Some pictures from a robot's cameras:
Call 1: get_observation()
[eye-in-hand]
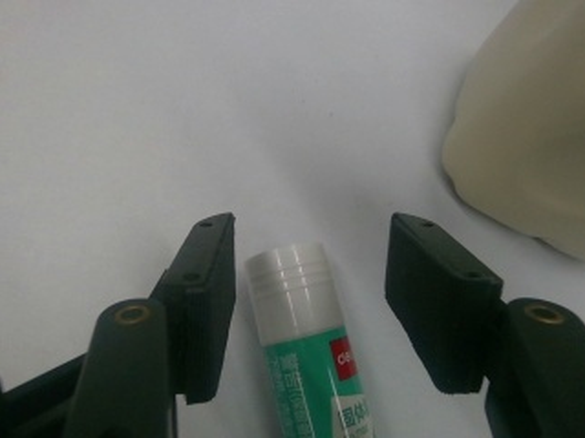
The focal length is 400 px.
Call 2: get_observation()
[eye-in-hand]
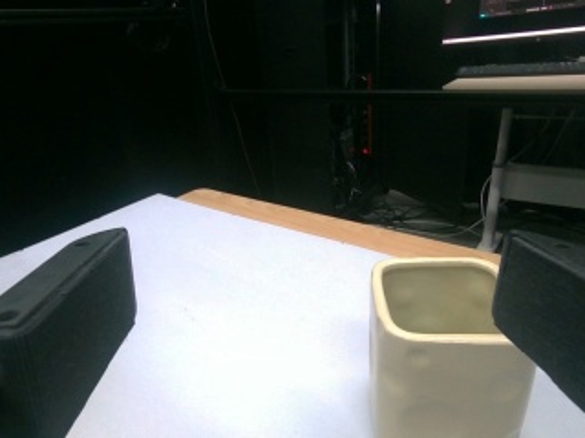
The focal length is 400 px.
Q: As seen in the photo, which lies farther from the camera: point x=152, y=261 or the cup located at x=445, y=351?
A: Point x=152, y=261
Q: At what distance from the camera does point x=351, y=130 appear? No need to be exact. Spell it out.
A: Two hundred twenty-eight centimetres
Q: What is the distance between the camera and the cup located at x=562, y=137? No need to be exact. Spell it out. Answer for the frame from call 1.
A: Eleven centimetres
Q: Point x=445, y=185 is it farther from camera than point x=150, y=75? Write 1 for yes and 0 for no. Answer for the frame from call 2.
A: 1
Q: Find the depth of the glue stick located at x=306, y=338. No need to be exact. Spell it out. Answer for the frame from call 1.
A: Eleven centimetres
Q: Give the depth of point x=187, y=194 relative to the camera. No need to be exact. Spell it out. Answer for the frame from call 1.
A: Thirteen centimetres
